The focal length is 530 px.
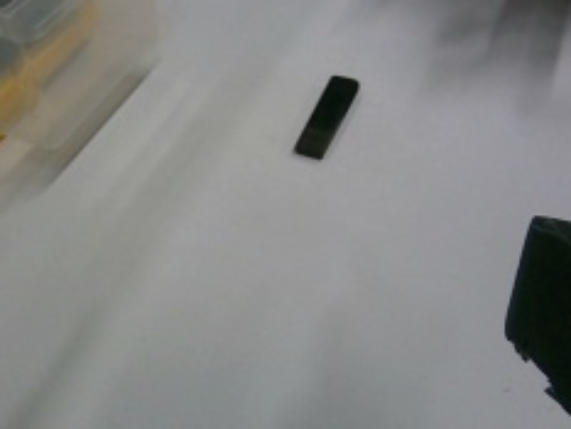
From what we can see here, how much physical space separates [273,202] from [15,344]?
0.138 m

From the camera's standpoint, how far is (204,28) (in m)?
0.369

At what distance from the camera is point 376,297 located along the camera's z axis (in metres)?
0.238

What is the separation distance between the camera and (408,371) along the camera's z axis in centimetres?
21.8

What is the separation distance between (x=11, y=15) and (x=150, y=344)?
0.146m

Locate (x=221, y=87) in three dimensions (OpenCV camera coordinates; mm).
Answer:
(-40, -79, 327)

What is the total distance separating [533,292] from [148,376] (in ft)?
0.527

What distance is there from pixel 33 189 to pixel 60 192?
0.016 metres

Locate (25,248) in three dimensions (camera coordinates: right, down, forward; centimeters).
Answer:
(-12.9, 1.7, 24.7)

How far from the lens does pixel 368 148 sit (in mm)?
296

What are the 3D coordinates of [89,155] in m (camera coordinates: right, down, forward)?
(-0.111, -0.034, 0.289)

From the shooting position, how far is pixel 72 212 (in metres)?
0.263

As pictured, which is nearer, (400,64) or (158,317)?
(158,317)

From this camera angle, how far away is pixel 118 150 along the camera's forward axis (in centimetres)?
29.1

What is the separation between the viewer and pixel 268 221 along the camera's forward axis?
0.262 m

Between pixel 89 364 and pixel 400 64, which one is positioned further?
pixel 400 64

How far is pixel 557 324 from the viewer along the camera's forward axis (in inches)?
3.43

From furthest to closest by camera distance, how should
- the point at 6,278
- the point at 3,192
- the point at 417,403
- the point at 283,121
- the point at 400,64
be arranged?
the point at 400,64
the point at 283,121
the point at 3,192
the point at 6,278
the point at 417,403

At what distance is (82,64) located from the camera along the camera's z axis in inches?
9.95

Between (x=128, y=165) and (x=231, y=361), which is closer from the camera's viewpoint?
(x=231, y=361)

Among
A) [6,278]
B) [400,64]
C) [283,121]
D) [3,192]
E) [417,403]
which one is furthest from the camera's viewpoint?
[400,64]

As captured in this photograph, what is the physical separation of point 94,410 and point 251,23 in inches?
10.94
